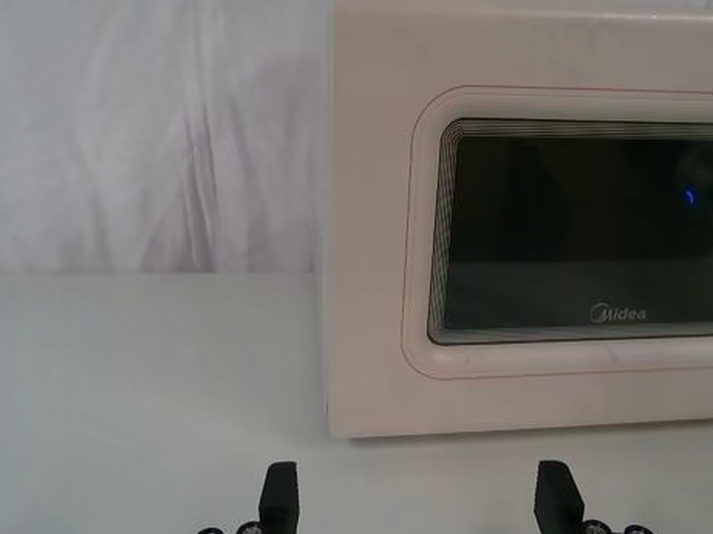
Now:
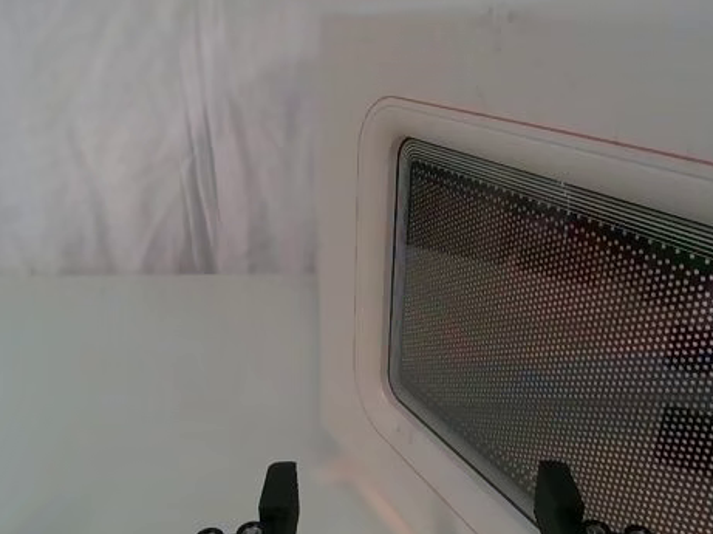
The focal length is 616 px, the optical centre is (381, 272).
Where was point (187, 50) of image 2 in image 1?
[187, 48]
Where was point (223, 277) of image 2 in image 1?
[225, 275]
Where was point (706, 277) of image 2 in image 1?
moved
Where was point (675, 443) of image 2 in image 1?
moved
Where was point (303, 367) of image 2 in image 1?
[304, 366]
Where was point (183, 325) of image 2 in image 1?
[182, 324]
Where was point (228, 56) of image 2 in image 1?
[227, 54]
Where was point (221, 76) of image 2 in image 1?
[221, 74]
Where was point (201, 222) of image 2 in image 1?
[201, 221]
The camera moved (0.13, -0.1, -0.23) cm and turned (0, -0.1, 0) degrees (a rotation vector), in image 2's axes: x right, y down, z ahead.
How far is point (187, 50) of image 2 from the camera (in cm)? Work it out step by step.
Match in image 1: (187, 48)
Lens distortion: small
Without the rotation = (187, 48) rotated by (0, 0.1, 0) degrees = (188, 48)
Disparity in y = 48 - 50 = -2 px, too small to triangulate
Estimated depth ~ 60.7 cm
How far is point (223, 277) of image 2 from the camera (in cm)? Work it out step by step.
Match in image 1: (225, 275)
Lens distortion: small
Without the rotation = (225, 275) rotated by (0, 0.1, 0) degrees = (226, 275)
Disparity in x = 226 - 223 = 3 px, too small to triangulate
Estimated depth ~ 62.0 cm
